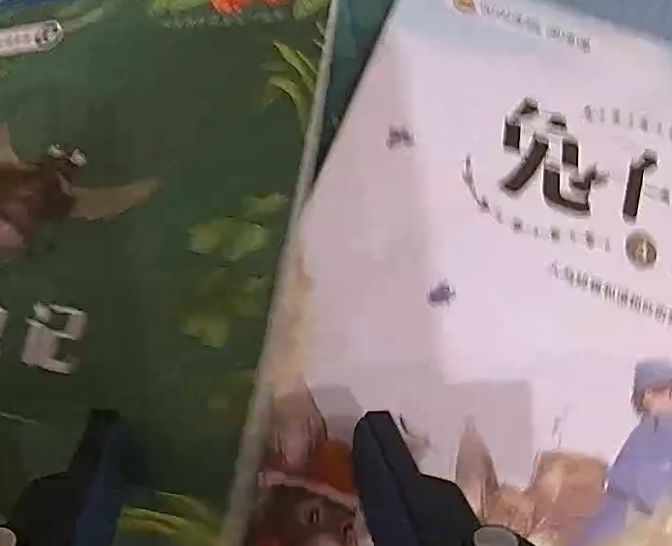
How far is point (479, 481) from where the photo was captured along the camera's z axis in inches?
5.06

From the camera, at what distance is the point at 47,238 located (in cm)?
14.6

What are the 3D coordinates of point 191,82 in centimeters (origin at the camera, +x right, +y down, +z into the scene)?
(-4.0, -5.4, 16.0)

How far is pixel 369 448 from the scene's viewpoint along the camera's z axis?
0.109 m

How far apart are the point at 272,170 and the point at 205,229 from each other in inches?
0.86

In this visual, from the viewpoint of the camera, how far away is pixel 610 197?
0.157 meters

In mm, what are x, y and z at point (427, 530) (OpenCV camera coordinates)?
(15, 39, 85)

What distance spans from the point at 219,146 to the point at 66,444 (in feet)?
0.272

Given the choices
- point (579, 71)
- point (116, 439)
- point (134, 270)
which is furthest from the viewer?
point (579, 71)

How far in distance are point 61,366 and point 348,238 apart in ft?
0.250

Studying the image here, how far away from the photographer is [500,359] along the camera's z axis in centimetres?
13.9

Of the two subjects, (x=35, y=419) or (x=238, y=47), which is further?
(x=238, y=47)

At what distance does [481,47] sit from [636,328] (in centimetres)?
9.6

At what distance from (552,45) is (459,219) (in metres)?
0.076

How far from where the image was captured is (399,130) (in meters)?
0.162

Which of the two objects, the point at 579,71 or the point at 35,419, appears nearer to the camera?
the point at 35,419

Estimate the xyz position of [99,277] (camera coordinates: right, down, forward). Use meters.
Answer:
(-0.058, 0.001, 0.140)

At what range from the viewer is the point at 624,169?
0.525 ft

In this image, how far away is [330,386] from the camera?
134mm

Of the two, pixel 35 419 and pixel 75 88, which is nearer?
pixel 35 419

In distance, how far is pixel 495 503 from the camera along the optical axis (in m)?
0.127

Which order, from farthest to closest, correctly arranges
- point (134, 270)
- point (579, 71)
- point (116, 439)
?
1. point (579, 71)
2. point (134, 270)
3. point (116, 439)

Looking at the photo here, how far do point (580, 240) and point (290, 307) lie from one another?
3.11 inches
